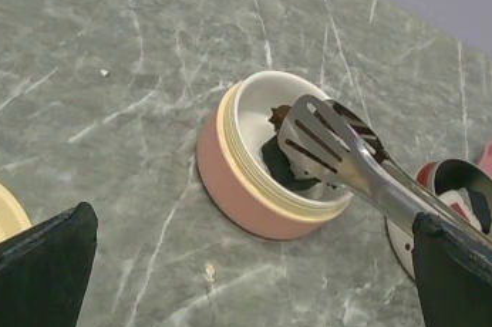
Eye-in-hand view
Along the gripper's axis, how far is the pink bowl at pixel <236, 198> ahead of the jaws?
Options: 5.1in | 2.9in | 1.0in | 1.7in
5.1in
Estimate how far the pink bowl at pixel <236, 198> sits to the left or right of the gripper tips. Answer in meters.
0.020m to the left
